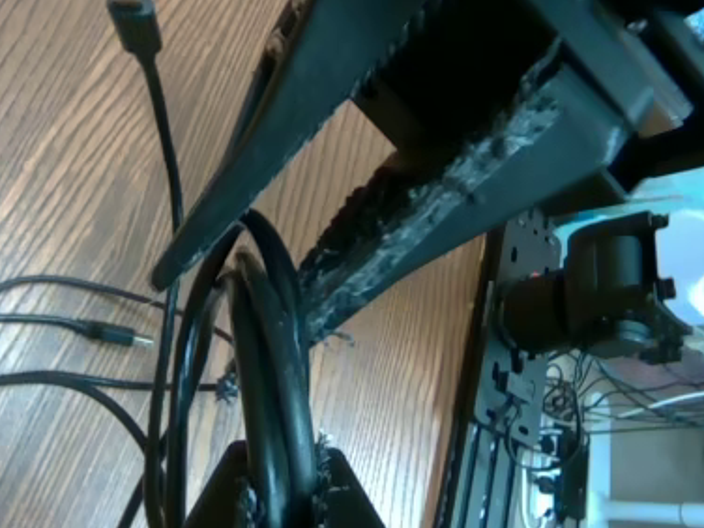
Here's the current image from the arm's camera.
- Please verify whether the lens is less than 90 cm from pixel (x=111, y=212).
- Yes.
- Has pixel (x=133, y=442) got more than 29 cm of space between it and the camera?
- Yes.
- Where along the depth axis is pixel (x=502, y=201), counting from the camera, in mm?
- Pixel (x=502, y=201) sits about 113 mm away.
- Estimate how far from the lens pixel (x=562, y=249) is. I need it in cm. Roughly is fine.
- 60 cm from the camera.
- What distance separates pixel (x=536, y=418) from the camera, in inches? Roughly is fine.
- The depth is 20 in.
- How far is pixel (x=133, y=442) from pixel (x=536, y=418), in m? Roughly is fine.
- I'd say 0.32 m.
